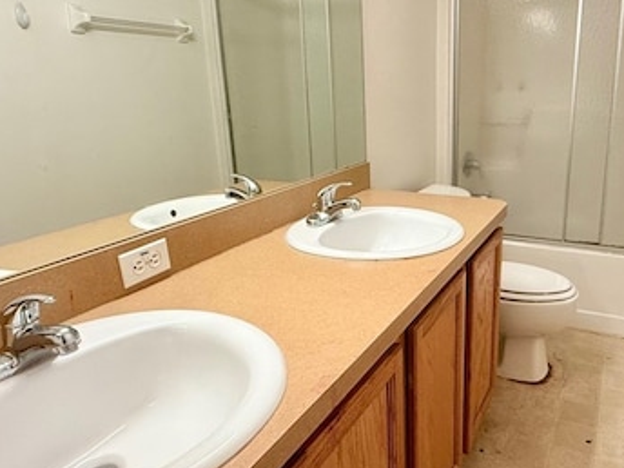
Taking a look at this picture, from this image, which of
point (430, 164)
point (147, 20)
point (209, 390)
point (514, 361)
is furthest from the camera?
point (430, 164)

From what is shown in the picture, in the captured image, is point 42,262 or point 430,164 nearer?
point 42,262

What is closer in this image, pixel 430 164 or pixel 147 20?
pixel 147 20

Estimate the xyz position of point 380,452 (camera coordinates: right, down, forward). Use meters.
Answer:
(0.13, 0.39, 0.89)

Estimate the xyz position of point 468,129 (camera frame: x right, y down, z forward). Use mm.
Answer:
(861, -568, 2541)

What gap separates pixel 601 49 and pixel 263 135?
1.77 meters

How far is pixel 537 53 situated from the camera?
232cm

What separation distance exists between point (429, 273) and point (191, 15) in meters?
0.78

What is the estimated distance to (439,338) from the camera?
3.64ft

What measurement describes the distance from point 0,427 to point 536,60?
2.50 metres

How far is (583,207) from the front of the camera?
2311mm

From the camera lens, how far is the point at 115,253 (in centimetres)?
103

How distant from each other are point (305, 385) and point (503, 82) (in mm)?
2311

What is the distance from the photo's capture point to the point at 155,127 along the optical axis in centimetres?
114

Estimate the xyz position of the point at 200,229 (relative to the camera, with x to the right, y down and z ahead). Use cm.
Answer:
(-24, -1, 121)

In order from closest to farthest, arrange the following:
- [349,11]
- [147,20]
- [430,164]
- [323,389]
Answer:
[323,389]
[147,20]
[349,11]
[430,164]

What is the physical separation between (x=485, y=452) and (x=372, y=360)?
3.60 feet

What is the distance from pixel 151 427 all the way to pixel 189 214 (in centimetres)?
51

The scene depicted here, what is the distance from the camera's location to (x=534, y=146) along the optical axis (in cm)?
243

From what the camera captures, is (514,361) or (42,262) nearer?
(42,262)

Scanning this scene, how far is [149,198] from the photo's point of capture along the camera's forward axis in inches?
45.0

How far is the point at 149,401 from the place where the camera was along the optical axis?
88cm

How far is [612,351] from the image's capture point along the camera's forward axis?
2.10 metres
